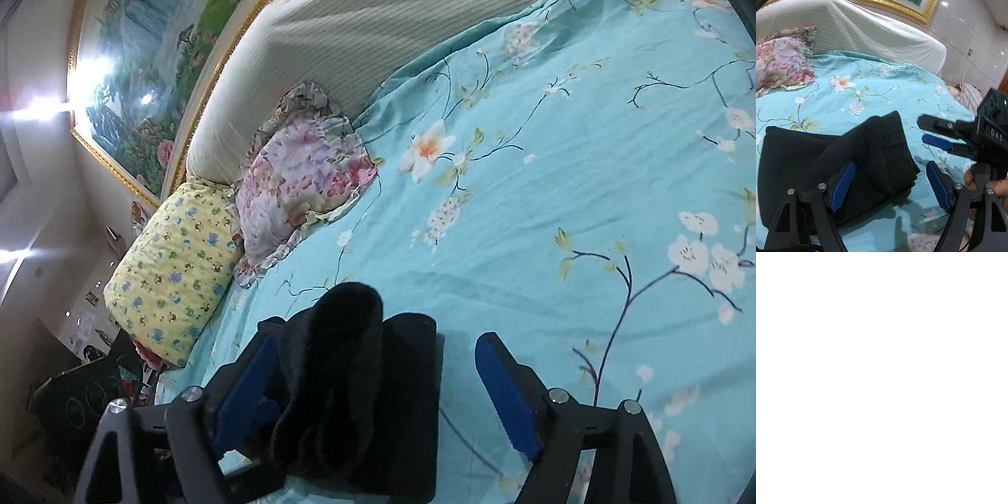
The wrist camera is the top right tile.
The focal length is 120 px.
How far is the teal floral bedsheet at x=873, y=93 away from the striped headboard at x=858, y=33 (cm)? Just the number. 34
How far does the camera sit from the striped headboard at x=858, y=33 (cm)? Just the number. 43
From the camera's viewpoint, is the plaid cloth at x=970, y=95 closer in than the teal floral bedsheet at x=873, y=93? no
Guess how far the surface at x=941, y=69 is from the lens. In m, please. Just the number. 0.81
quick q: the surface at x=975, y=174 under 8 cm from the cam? no
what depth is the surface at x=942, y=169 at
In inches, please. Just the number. 9
